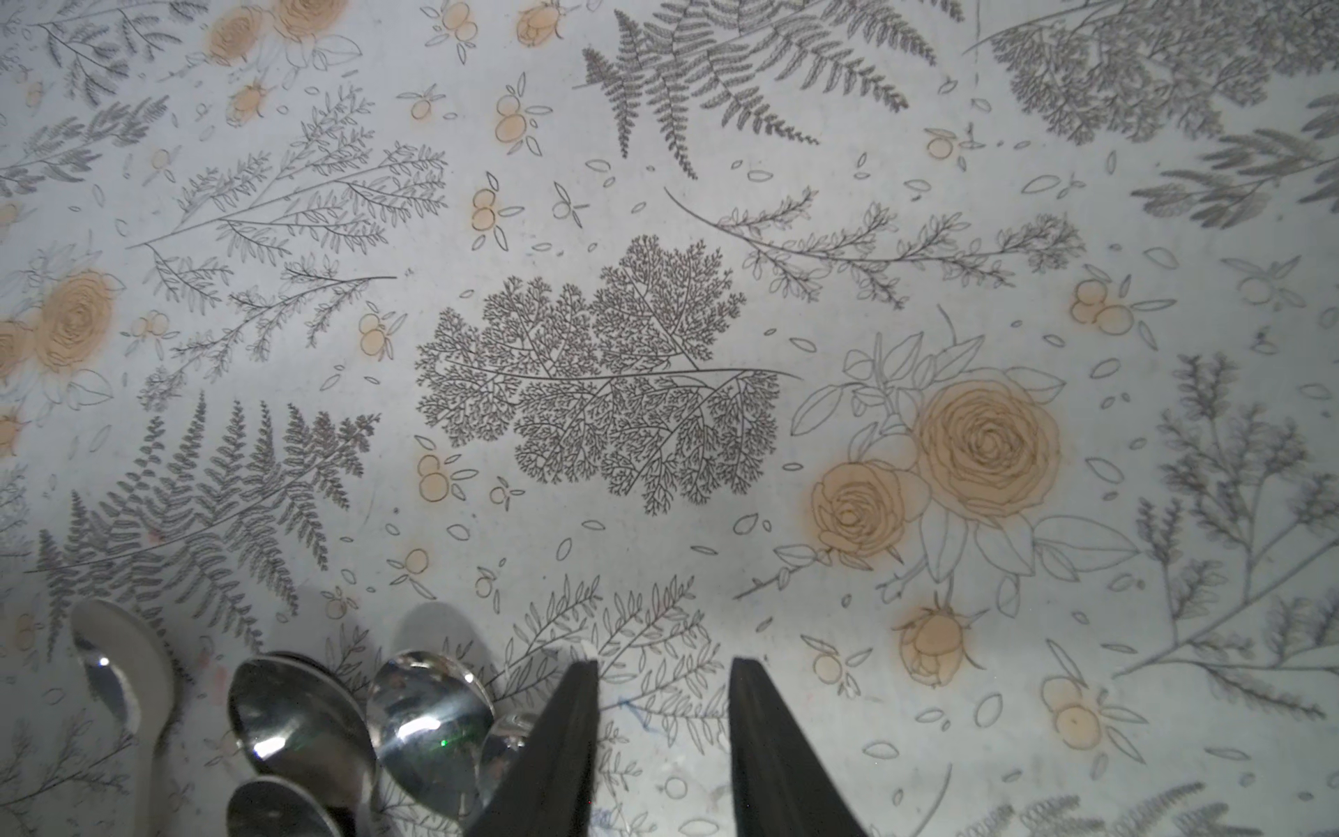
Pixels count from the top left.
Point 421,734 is 15 mm above the table.
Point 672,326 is 0 mm above the table.
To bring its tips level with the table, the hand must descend 49 mm.
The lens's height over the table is 150 mm.
